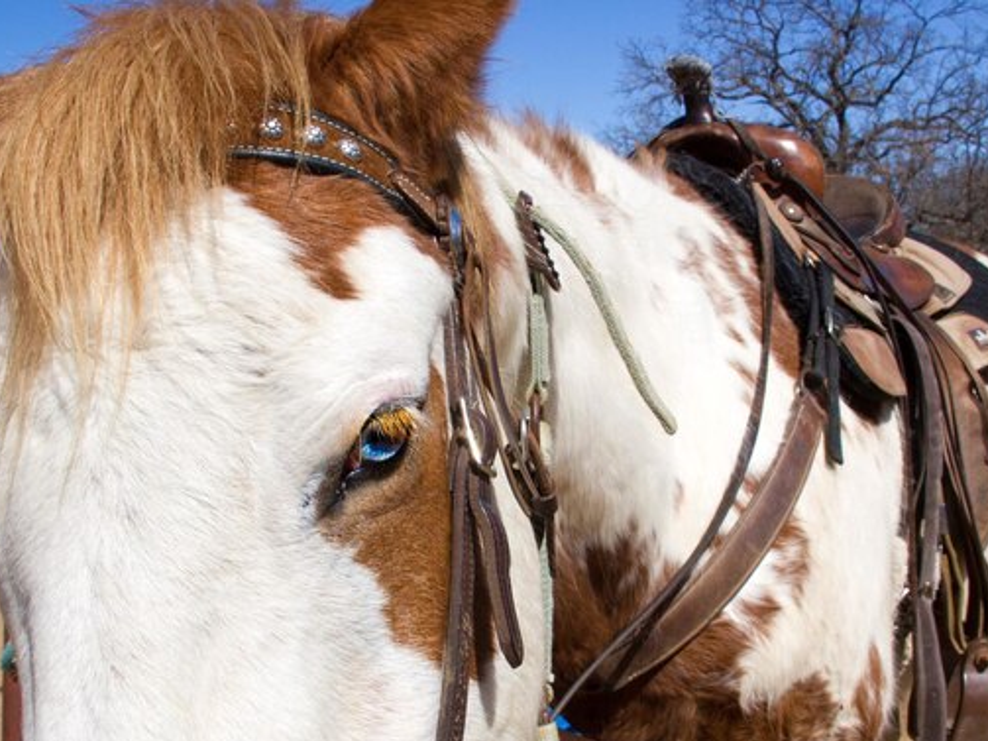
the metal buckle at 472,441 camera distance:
95 centimeters
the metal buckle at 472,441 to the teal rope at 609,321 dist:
26 centimeters
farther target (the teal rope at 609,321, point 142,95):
the teal rope at 609,321
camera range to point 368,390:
86 centimeters
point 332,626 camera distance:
86 centimeters
